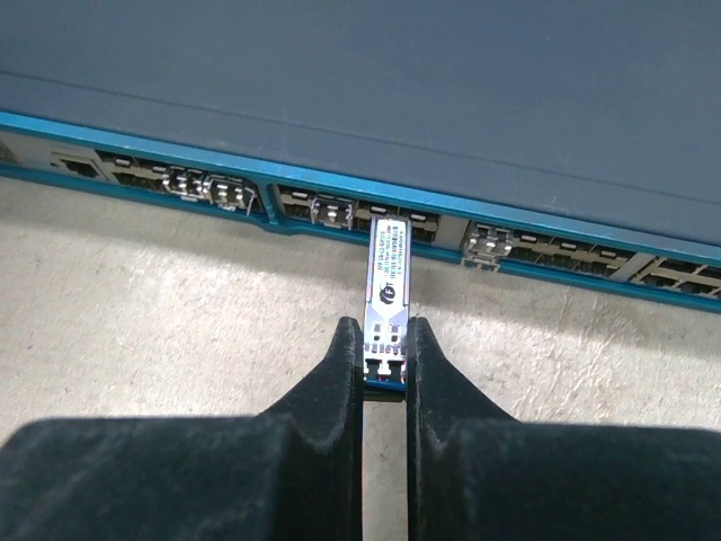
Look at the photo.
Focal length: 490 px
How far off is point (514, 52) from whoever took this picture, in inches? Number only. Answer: 7.2
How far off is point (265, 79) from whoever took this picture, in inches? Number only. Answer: 6.9
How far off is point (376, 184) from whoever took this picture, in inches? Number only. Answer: 6.2
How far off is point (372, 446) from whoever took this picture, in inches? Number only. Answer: 6.5
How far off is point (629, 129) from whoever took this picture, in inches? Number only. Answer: 6.6
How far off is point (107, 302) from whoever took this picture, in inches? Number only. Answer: 7.3
